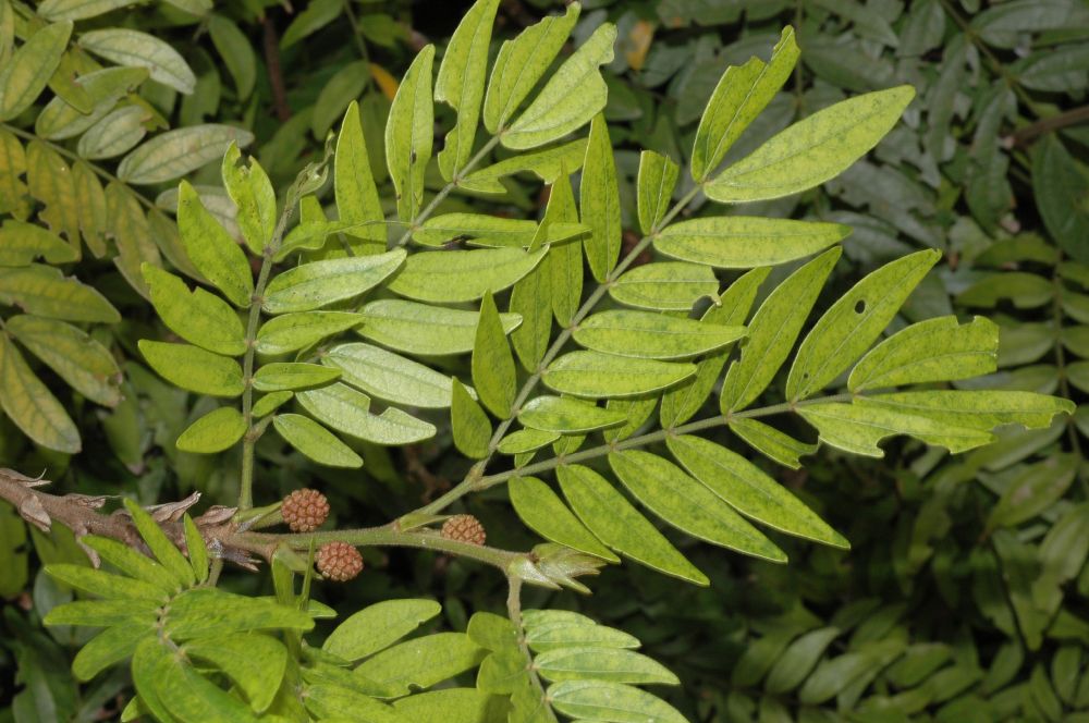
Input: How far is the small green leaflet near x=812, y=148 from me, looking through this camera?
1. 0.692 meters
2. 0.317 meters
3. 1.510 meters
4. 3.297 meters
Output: 2.
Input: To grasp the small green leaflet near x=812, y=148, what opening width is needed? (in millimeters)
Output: 12 millimeters
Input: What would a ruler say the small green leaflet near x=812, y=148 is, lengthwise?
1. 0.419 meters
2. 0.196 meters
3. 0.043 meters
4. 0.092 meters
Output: 3.
